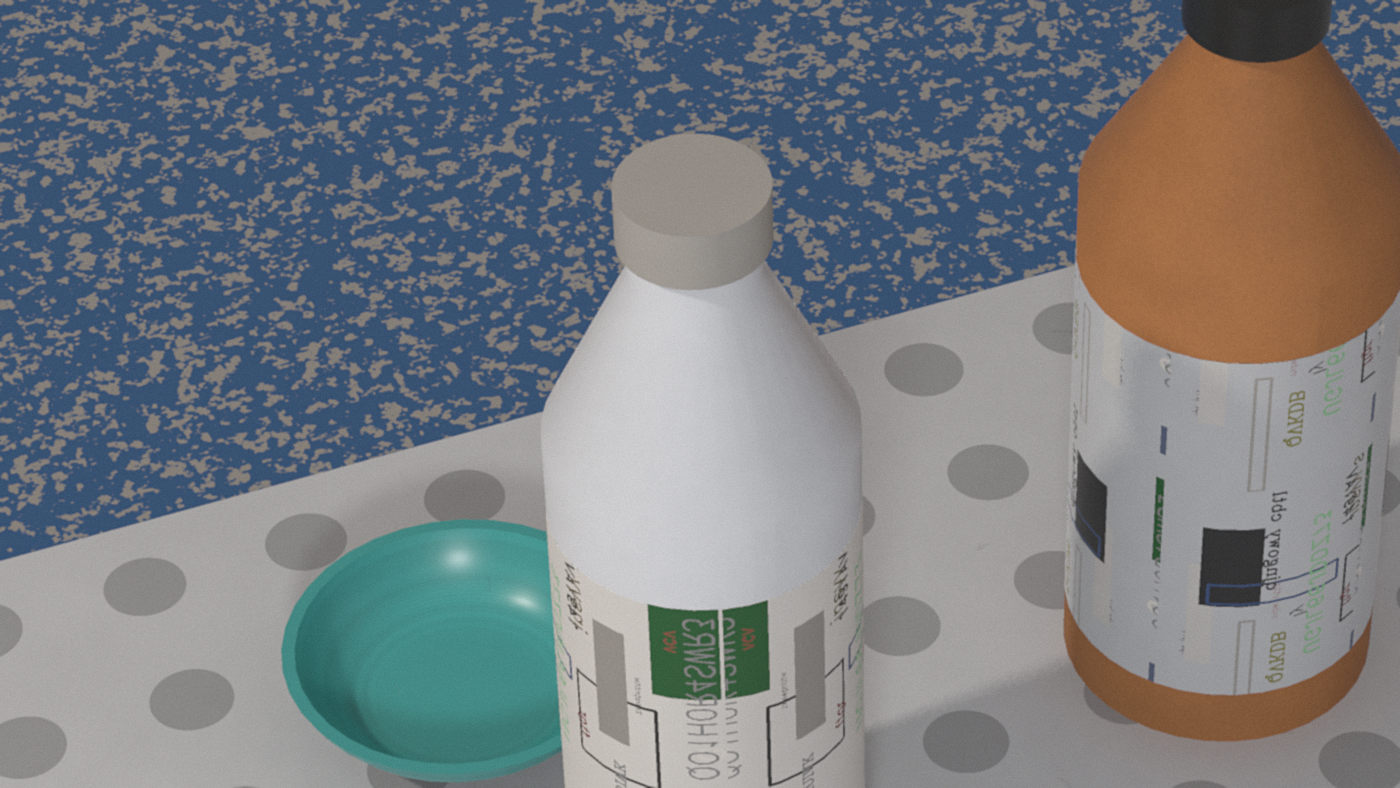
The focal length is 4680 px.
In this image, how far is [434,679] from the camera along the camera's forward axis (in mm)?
1052

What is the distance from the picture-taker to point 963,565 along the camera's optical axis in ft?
3.544

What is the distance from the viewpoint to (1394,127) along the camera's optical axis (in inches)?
100.58

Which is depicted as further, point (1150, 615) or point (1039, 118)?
point (1039, 118)

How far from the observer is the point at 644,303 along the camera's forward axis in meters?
0.879

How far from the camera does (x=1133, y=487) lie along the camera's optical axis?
3.268 feet

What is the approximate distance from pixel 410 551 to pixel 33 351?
141.4cm

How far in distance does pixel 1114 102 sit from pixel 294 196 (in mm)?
453

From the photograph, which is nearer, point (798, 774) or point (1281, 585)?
point (798, 774)

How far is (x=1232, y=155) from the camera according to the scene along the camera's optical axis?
94.3 centimetres

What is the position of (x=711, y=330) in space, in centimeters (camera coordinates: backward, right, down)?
(-87.7, 0.2, -1.2)

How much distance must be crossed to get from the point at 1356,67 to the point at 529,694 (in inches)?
63.65

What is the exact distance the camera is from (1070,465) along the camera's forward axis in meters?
1.024

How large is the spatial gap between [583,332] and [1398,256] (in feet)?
4.913

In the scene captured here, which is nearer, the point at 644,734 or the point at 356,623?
the point at 644,734

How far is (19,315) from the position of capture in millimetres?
2472

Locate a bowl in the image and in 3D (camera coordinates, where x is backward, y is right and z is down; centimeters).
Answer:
[432,651], at (-105.9, -6.1, 5.8)

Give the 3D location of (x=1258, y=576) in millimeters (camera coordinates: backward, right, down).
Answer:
(-1002, 120, 39)
